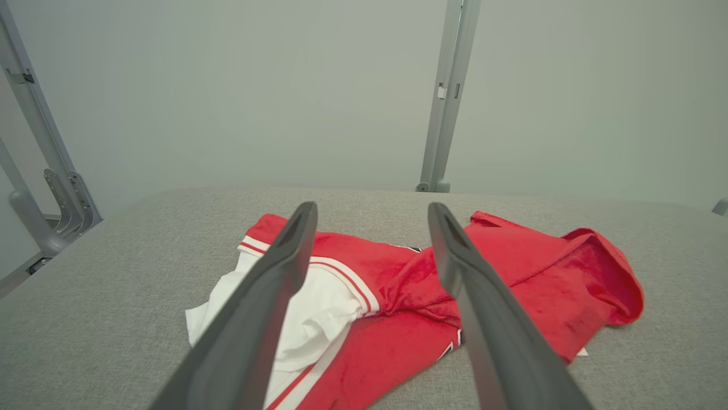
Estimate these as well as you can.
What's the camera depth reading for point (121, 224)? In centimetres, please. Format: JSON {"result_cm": 35.9}
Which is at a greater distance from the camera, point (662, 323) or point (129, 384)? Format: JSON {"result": "point (662, 323)"}
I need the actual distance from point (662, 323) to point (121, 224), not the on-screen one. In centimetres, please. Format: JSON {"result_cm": 62.0}
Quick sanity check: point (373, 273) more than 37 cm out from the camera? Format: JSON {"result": false}
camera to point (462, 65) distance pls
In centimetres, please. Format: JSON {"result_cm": 64.2}
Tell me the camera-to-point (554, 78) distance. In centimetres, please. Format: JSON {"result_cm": 65.4}
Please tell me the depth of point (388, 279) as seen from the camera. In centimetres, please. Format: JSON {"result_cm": 24.7}
